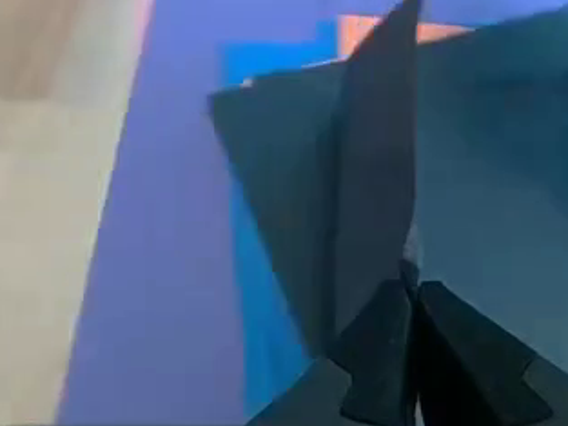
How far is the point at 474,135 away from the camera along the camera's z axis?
0.17 m

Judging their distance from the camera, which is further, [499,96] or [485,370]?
[499,96]

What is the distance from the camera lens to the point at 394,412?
6.0cm

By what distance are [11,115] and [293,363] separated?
0.10m

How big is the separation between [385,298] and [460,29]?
0.423 feet

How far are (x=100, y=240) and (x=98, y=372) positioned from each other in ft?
0.11

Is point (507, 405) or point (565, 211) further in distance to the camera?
point (565, 211)

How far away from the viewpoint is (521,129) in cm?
17.4

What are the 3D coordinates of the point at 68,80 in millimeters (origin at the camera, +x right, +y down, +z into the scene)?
(-60, -37, 173)

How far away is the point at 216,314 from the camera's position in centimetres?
14.9

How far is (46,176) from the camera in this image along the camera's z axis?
161 mm

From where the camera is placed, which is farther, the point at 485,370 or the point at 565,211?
the point at 565,211

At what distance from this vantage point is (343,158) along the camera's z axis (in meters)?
0.16

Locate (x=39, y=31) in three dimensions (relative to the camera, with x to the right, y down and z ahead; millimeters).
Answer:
(-70, -53, 179)

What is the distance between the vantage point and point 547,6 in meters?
0.20

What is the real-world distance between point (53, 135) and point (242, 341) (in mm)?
76

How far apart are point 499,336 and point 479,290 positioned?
0.08 meters

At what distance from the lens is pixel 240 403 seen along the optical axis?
0.14 m

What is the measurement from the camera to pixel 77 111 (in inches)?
6.66

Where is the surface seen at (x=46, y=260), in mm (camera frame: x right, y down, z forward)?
(-58, 12, 152)

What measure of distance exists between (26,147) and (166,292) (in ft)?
0.18

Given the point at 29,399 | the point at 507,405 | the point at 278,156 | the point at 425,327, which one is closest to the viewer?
the point at 507,405

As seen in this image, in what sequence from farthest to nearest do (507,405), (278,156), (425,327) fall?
1. (278,156)
2. (425,327)
3. (507,405)
